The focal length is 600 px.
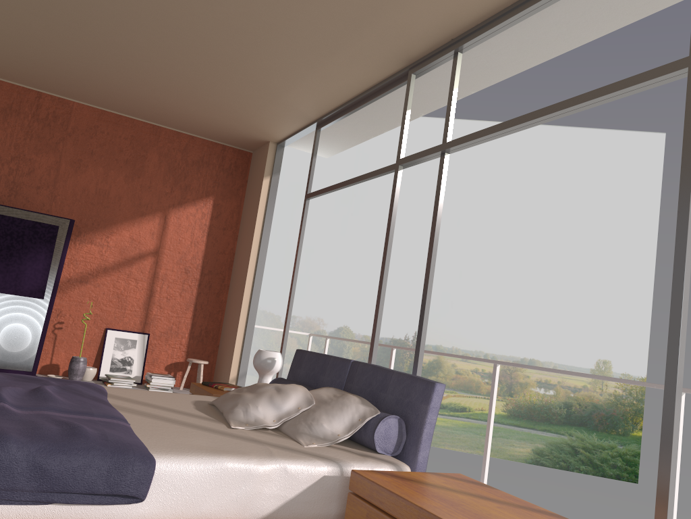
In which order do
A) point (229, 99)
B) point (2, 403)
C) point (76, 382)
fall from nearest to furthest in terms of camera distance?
point (2, 403), point (76, 382), point (229, 99)

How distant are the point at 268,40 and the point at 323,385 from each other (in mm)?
2536

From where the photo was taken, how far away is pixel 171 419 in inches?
115

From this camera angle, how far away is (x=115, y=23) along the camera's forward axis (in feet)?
14.8

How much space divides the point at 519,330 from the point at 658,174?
25.3 ft

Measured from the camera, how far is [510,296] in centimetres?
2245

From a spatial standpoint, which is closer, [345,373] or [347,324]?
[345,373]

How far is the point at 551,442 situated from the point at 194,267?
60.0 ft

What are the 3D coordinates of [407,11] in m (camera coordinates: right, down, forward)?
(0.39, -1.56, 3.78)

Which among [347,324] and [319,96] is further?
[347,324]

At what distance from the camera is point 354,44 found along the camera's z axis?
4293 mm

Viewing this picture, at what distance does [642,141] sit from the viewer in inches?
883

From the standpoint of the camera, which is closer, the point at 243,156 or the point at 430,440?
the point at 430,440

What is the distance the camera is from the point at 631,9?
3.43 meters

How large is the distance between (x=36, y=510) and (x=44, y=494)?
7 cm

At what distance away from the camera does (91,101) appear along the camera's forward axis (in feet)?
20.8

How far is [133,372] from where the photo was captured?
646cm

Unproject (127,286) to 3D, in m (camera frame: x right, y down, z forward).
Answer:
(-2.38, 0.29, 6.56)

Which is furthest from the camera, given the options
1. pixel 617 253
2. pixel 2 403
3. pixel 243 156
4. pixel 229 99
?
pixel 617 253

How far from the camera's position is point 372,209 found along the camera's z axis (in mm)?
24002

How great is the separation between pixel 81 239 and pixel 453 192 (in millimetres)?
18678

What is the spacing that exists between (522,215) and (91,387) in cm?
2122

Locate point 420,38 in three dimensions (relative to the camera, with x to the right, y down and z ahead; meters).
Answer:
(0.51, -1.50, 4.09)
